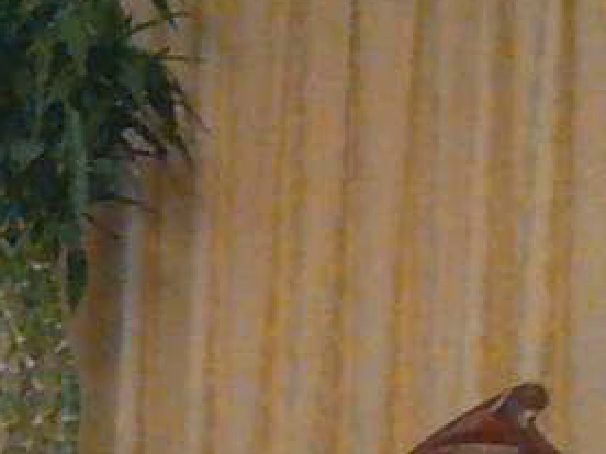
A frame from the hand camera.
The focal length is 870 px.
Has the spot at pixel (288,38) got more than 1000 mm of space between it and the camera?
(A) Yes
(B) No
(A) Yes

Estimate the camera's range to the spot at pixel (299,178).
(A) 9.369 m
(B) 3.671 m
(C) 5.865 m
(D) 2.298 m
(D) 2.298 m

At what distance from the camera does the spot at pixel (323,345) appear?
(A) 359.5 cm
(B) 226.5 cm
(B) 226.5 cm

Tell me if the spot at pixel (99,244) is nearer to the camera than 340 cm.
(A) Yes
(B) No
(A) Yes

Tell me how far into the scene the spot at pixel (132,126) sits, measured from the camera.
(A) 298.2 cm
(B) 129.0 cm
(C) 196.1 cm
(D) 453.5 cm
(C) 196.1 cm

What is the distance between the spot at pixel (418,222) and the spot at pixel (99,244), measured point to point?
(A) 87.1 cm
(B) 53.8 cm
(A) 87.1 cm

